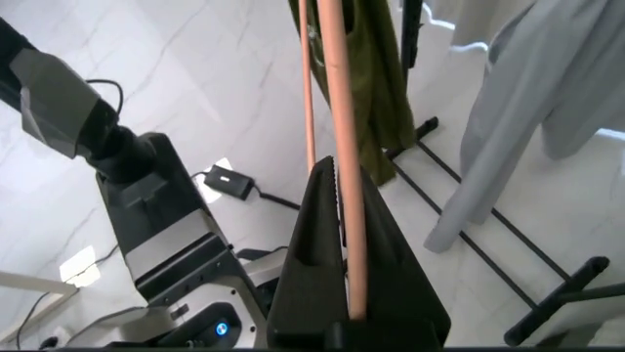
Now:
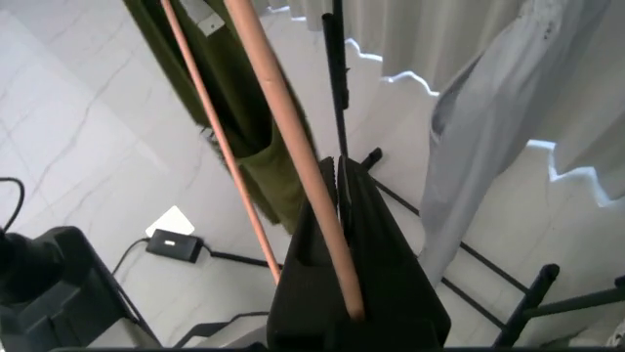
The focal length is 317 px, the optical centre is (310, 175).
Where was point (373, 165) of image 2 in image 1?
[427, 134]
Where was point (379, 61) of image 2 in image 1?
[451, 29]
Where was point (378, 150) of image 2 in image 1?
[435, 119]
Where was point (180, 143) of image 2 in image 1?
[242, 90]
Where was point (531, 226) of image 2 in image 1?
[586, 216]
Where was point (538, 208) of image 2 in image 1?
[598, 200]
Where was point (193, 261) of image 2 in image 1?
[244, 198]
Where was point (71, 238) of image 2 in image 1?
[162, 141]
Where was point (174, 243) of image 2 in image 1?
[228, 180]
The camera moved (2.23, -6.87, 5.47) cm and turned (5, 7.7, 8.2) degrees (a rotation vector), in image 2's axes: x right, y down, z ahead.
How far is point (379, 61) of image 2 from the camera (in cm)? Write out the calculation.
In image 1: (451, 29)
Lens distortion: small
Corrected for the turn = (451, 29) rotated by (-5, -7.7, -8.2) degrees = (380, 53)
Parallax in y = 53 − 61 = -8 px, too small to triangulate
Depth ≈ 159.7 cm
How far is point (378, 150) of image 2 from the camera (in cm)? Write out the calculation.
In image 1: (435, 119)
Lens distortion: small
Corrected for the turn = (435, 119) rotated by (-5, -7.7, -8.2) degrees = (380, 135)
Parallax in y = 135 − 150 = -15 px
Pixels from centre = 135 − 175 = -40 px
Depth = (focal length × move down − pixels from centre × move ahead) ÷ parallax = (317 × (-6.87) − (-40) × 5.47) ÷ (-15) = (-2177.79 − (-218.8)) ÷ (-15) = -1958.99 ÷ (-15) = 130.6 cm
